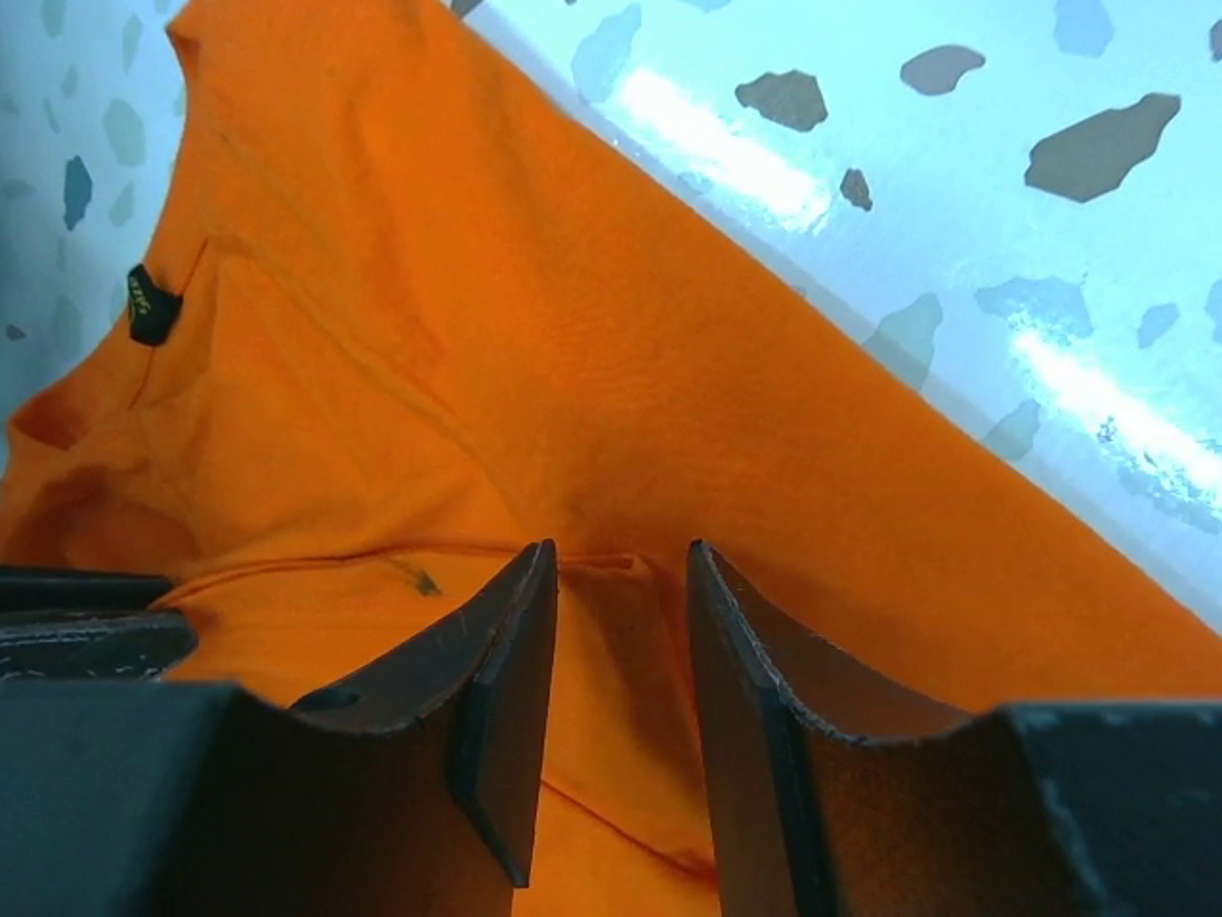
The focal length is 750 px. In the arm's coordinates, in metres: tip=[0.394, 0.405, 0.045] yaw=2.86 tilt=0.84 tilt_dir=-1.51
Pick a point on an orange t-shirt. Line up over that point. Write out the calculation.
Orange t-shirt: at (461, 342)
Spot straight below the gripper: (633, 552)
Offset right in the picture ≈ -0.037 m
Offset up in the picture ≈ 0.044 m
Picture right, in the arm's axes = (cos(yaw), sin(yaw)) = (cos(2.86), sin(2.86)) = (-0.961, 0.278)
Picture up, in the arm's axes = (-sin(yaw), cos(yaw)) = (-0.278, -0.961)
Move = offset right × picture right + offset up × picture up = -0.037 × (-0.961, 0.278) + 0.044 × (-0.278, -0.961) = (0.023, -0.053) m
Goal = tip + move = (0.394, 0.405) + (0.023, -0.053) = (0.417, 0.352) m
Distance to move = √(0.023² + (-0.053)²) = 0.058 m
Lined up before moving (within 0.02 m)? 0.058 ≥ 0.02, so no
